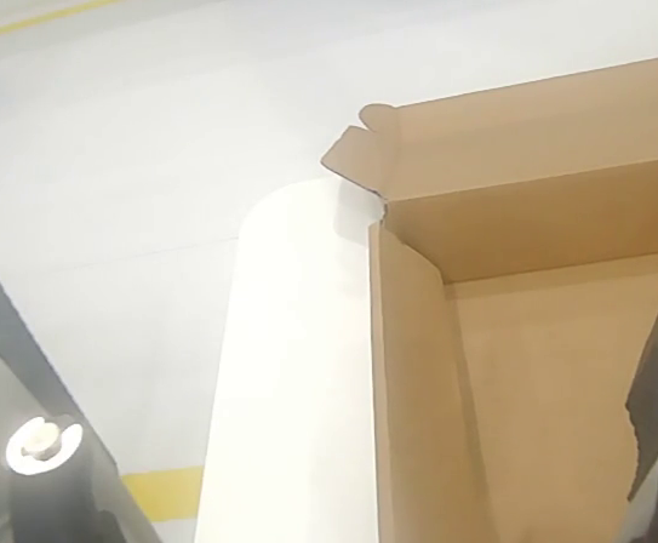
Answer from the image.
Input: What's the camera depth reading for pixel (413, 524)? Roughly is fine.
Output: Approx. 10 in.
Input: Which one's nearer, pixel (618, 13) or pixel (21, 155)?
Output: Pixel (618, 13).
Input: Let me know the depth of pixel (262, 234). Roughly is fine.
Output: Approx. 19 in.
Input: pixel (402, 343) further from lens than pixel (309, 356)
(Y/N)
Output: N.
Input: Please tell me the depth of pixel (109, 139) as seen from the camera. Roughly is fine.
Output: Approx. 85 in.
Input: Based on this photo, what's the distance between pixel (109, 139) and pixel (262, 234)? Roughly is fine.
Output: Approx. 74 in.
